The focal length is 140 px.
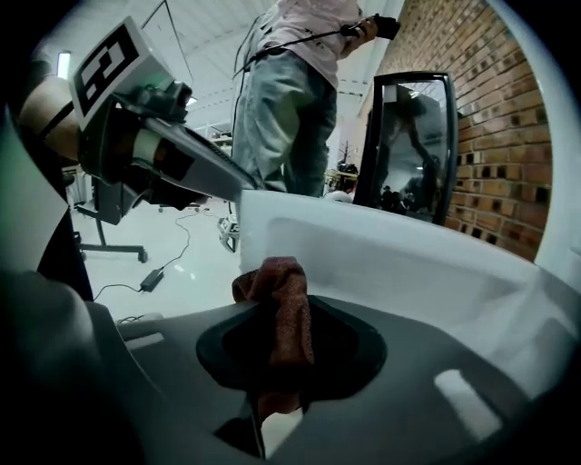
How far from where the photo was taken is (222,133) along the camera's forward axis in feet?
9.87

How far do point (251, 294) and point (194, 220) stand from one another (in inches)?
58.19

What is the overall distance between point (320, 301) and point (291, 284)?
0.02 m

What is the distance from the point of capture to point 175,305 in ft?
1.15

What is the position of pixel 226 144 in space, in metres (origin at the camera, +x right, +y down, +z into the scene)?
(-1.636, -2.074, 2.899)

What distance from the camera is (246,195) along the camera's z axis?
10.3 centimetres

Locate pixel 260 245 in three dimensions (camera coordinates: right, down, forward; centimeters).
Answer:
(-2.5, 1.4, 10.9)

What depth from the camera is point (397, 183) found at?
484mm

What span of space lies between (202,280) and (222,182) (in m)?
0.59

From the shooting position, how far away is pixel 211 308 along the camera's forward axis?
0.39 meters

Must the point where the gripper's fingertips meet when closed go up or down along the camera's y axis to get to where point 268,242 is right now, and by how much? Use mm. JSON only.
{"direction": "up", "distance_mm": 42}

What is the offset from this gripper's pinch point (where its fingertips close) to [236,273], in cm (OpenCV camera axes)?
(-25.4, 16.0, 48.8)

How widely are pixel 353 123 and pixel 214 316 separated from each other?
3864 millimetres

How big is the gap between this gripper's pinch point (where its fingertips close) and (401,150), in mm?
692

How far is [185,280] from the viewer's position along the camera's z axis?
48.0 cm

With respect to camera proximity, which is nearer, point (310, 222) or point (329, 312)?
point (329, 312)

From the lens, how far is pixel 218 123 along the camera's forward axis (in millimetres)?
2780

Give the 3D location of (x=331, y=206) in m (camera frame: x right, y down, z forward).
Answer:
(0.026, -0.014, 0.087)

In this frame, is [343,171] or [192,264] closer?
[192,264]

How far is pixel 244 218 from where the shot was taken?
10.9cm

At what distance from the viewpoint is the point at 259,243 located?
0.11 meters

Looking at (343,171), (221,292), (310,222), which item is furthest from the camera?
(343,171)

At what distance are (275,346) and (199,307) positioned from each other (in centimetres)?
47.0

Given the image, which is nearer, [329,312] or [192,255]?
[329,312]

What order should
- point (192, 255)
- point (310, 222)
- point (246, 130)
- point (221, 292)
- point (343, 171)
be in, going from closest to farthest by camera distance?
point (310, 222), point (246, 130), point (221, 292), point (192, 255), point (343, 171)

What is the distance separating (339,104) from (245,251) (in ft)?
12.93

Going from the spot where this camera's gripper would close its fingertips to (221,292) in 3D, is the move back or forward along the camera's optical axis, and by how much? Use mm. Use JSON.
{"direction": "forward", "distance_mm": 361}
